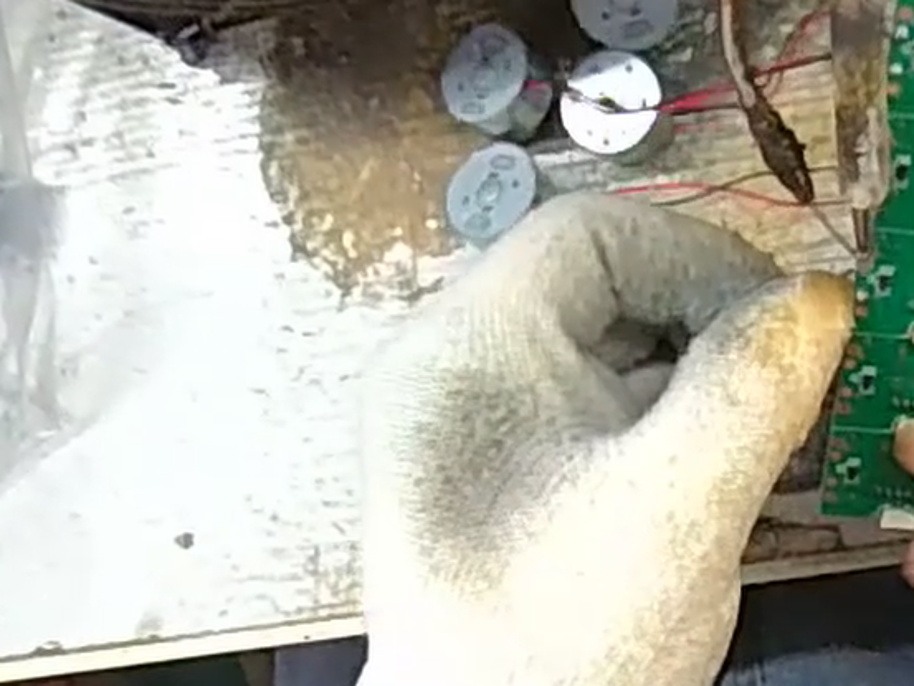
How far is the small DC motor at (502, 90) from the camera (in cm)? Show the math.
Edge pixels: (495, 23), (495, 140)
True span ≈ 2.7 cm
Span in pixels = 140 - 23 = 117 px
Focal length ≈ 1180 px
Depth = focal length · true span / span in pixels = 1180 · 2.7 / 117 = 27.2 cm
